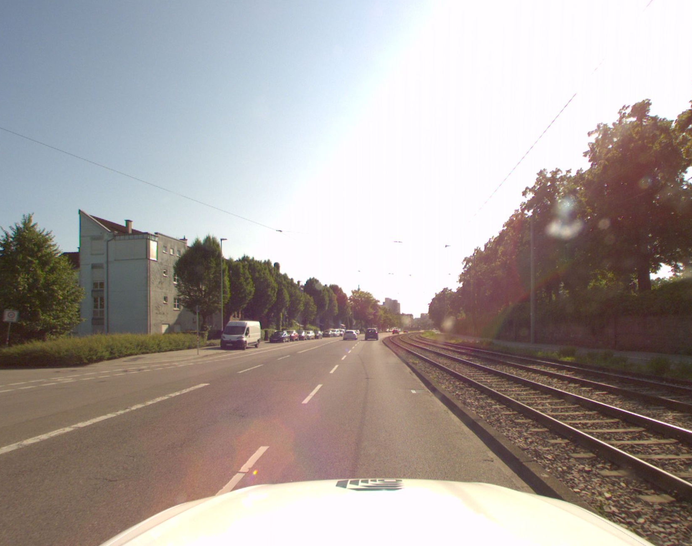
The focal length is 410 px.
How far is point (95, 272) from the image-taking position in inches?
1650

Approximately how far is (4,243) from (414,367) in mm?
25453

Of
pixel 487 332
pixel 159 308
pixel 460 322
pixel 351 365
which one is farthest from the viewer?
pixel 460 322

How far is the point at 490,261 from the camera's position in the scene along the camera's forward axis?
2431 inches

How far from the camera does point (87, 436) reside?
6022 millimetres

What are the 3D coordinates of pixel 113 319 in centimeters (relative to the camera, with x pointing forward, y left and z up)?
(4065, 2282, -474)

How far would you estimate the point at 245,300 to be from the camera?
147 feet

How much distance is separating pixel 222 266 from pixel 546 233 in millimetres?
30312

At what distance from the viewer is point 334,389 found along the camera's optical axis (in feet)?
33.5

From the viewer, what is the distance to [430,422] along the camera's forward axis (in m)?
6.36

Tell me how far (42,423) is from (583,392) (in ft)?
37.5

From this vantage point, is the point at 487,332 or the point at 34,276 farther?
the point at 487,332

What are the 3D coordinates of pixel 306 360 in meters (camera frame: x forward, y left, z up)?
(19.72, 1.90, -4.33)

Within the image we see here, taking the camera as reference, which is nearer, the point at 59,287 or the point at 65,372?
the point at 65,372

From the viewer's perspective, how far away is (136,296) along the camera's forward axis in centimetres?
4039

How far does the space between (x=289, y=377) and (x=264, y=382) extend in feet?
4.58

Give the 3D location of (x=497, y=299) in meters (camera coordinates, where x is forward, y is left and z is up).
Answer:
(60.28, -23.08, -4.14)

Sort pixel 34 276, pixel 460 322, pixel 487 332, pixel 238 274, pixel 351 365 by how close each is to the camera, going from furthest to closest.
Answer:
1. pixel 460 322
2. pixel 487 332
3. pixel 238 274
4. pixel 34 276
5. pixel 351 365

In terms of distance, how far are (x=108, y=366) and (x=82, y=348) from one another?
6.00 feet

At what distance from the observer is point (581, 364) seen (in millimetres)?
14899

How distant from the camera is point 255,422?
6612 mm

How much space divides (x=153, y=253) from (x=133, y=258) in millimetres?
1804

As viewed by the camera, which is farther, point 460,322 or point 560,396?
point 460,322
